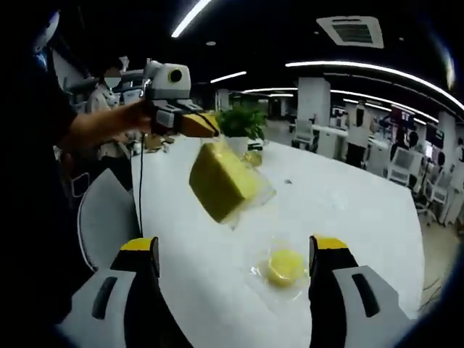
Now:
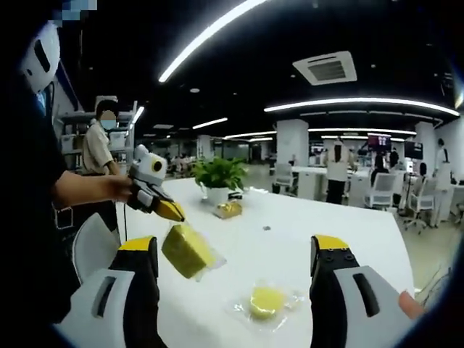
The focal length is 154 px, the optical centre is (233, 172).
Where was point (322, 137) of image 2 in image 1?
[344, 100]
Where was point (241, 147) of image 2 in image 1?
[261, 102]
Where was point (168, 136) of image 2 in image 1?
hidden
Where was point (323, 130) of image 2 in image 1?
[346, 92]
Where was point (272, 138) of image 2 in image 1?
[293, 95]
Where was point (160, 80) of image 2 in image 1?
[173, 36]
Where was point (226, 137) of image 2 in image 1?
[245, 91]
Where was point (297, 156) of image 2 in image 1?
[318, 115]
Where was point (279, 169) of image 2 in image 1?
[300, 125]
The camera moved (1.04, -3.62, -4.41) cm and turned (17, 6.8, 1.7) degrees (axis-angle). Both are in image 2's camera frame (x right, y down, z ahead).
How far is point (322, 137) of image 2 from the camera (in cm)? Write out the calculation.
In image 1: (344, 100)
Lens distortion: too large to triangulate
Depth ~ 523.3 cm
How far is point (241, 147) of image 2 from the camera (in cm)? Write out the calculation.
In image 1: (261, 102)
Lens distortion: too large to triangulate
Depth ~ 574.2 cm
